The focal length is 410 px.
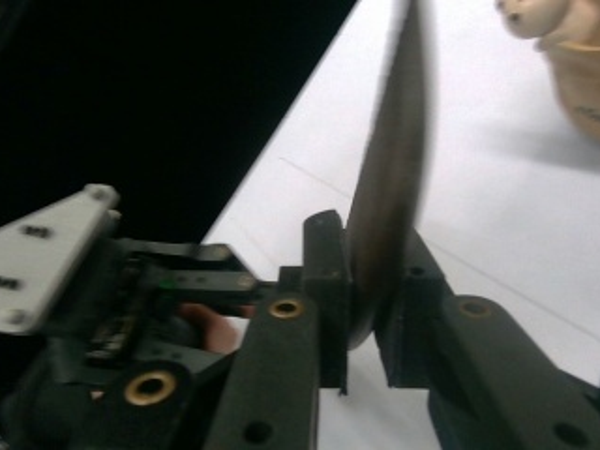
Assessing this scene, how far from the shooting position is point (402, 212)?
7.1 centimetres

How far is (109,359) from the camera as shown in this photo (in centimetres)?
18.2

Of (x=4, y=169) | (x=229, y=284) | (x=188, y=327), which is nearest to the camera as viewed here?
(x=229, y=284)

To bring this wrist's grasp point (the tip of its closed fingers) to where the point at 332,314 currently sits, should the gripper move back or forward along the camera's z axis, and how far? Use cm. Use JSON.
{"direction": "back", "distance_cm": 3.5}

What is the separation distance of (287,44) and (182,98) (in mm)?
314

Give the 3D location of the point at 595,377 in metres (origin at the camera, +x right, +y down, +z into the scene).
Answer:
(0.131, 0.068, 0.174)

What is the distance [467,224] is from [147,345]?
19.8 cm

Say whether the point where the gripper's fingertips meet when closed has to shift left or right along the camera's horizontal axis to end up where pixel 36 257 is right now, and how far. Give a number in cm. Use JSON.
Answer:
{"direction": "left", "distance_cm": 11.7}

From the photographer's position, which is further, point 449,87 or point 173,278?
point 449,87

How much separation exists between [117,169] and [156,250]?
877 millimetres

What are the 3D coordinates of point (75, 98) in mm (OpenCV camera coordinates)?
(-491, -278, 910)

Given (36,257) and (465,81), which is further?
(465,81)

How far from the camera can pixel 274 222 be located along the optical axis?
434 mm

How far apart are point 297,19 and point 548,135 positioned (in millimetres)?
973

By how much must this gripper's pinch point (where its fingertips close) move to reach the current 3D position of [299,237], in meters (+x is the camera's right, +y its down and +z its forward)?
(-0.014, 0.005, 0.278)

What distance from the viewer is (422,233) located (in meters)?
0.281

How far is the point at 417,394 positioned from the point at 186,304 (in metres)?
0.141

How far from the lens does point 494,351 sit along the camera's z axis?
0.060 m

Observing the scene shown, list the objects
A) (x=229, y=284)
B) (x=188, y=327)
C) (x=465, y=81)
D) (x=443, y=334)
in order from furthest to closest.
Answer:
1. (x=465, y=81)
2. (x=188, y=327)
3. (x=229, y=284)
4. (x=443, y=334)

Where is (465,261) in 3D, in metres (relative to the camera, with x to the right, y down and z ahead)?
(0.102, 0.022, 0.246)

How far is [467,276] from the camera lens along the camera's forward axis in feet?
0.792

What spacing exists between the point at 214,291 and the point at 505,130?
0.212 metres

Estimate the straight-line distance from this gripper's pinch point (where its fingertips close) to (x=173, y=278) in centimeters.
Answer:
11.7

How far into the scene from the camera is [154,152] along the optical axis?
101.6 cm

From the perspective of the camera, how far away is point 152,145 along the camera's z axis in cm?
101.0

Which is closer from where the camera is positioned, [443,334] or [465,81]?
[443,334]

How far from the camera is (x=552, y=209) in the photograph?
0.719 ft
